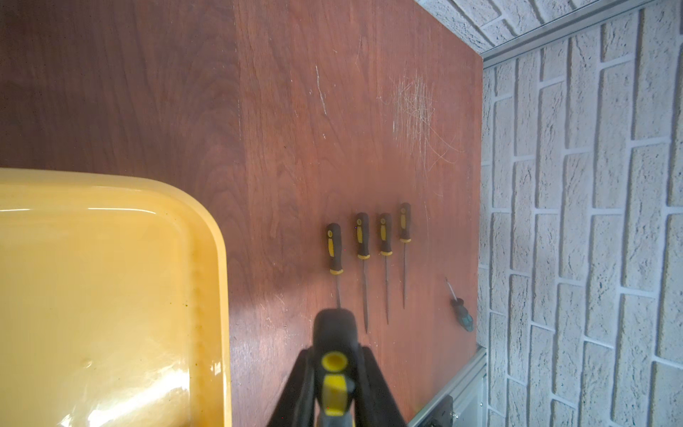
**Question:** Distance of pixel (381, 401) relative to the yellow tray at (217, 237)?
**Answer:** Close to 14.7 cm.

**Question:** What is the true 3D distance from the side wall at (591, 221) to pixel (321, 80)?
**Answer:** approx 60.9 cm

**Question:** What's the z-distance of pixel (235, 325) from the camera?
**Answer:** It's 24.4 cm away.

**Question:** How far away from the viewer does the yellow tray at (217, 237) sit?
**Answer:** 16.9 cm or so.

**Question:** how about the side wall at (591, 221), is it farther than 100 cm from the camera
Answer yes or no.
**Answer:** no

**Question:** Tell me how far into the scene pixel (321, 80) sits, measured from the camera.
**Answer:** The depth is 29.6 cm.

